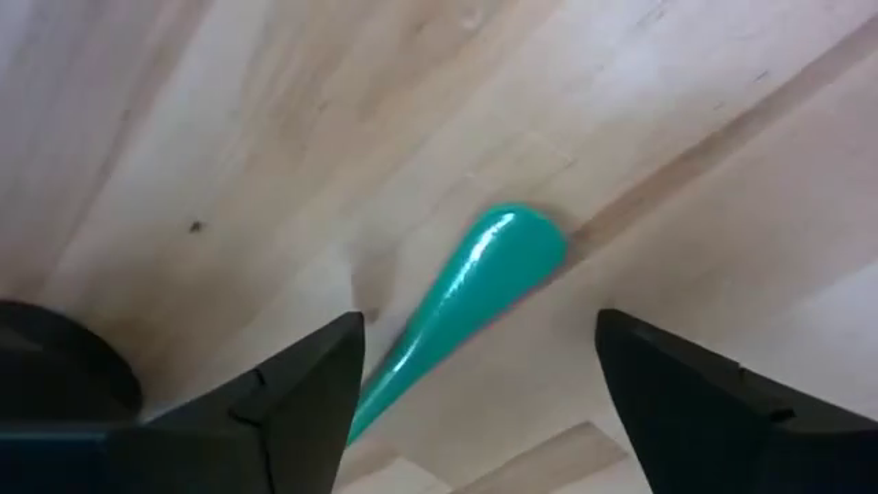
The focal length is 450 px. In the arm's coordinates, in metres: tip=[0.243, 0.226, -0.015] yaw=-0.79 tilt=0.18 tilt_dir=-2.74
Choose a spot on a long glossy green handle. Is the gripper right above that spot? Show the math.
Long glossy green handle: pixel (508, 255)
Spot straight below the gripper: (484, 329)
Gap right in the picture: about 0.003 m
Gap up in the picture: about 0.023 m
Picture right, in the arm's axes = (cos(yaw), sin(yaw)) = (cos(-0.79), sin(-0.79)) = (0.704, -0.710)
Picture up, in the arm's axes = (-sin(yaw), cos(yaw)) = (0.710, 0.704)
Move = gap right * picture right + gap up * picture up = 0.003 * (0.704, -0.710) + 0.023 * (0.710, 0.704) = (0.018, 0.014) m
Target = tip + move = (0.243, 0.226) + (0.018, 0.014) = (0.261, 0.240) m
Length of the move = sqrt(0.018^2 + 0.014^2) = 0.023 m
Lined up (within 0.02 m)? 0.023 >= 0.02, so no
